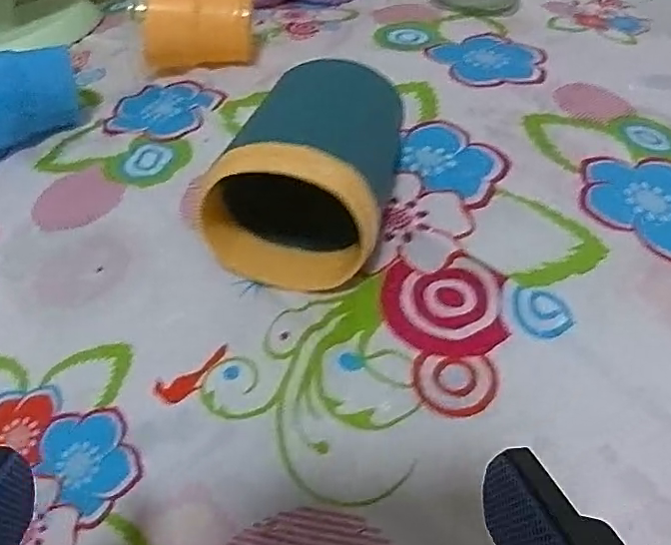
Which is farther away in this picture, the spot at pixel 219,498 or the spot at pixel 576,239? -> That would be the spot at pixel 576,239.
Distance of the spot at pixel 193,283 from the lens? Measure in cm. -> The camera is 24.5 cm from the spot at pixel 193,283.
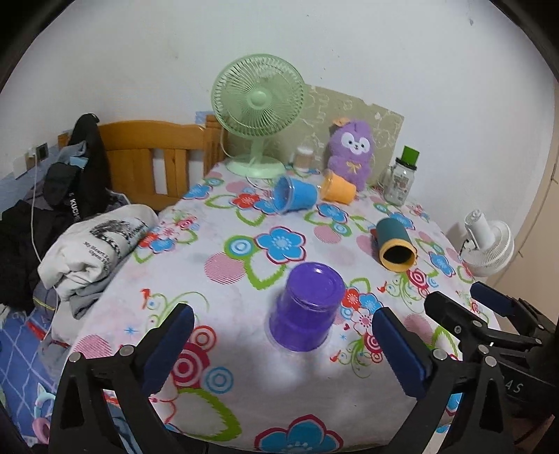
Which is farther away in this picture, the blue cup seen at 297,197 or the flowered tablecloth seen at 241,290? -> That would be the blue cup.
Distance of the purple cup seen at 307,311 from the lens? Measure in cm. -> The camera is 17.0 cm from the purple cup seen at 307,311.
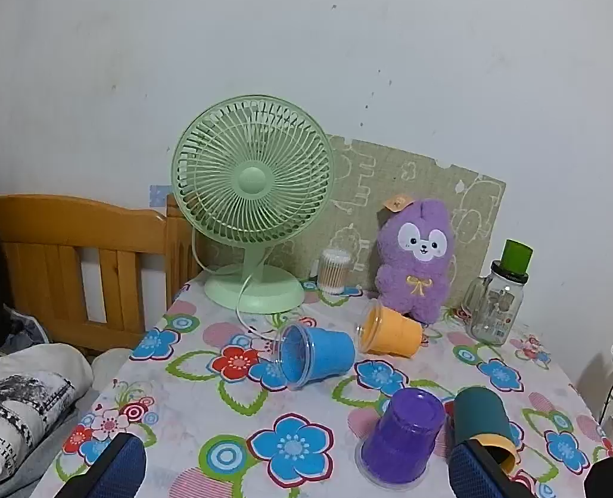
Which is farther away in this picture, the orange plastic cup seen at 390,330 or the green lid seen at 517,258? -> That would be the green lid.
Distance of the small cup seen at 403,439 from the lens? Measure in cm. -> The camera is 27.1 cm from the small cup seen at 403,439.
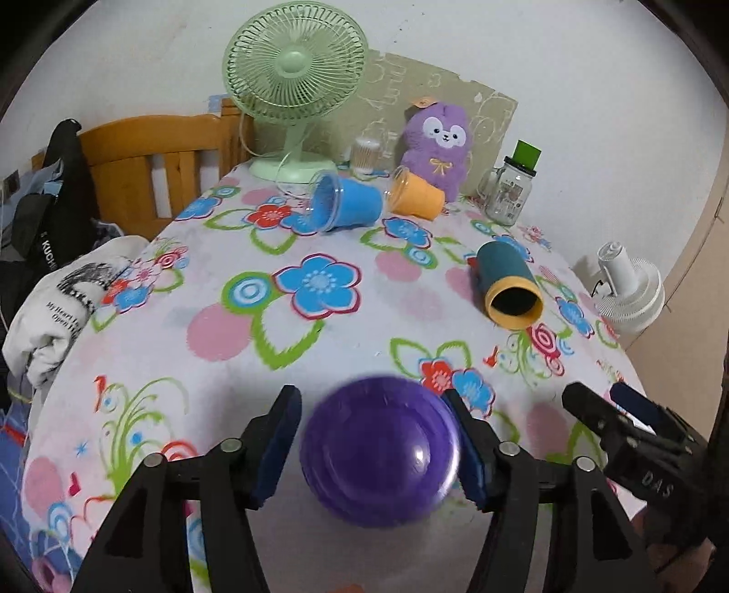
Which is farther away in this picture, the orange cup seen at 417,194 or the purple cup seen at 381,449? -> That would be the orange cup.
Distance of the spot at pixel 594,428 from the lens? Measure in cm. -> The camera is 10.8 cm from the spot at pixel 594,428.
